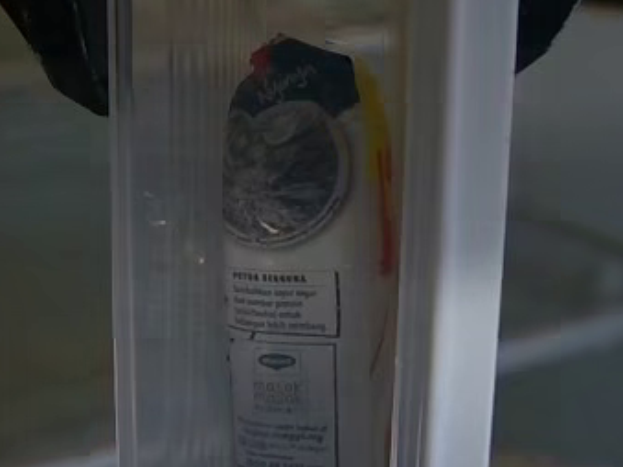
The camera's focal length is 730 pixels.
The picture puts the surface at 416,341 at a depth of 9.2 cm.
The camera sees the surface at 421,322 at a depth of 9.1 cm.
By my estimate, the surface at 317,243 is 10.7 cm from the camera.
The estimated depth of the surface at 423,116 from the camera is 8.2 cm.
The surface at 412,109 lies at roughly 8.3 cm from the camera.
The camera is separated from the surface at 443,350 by 9.0 cm.
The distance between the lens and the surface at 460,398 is 9.2 cm.
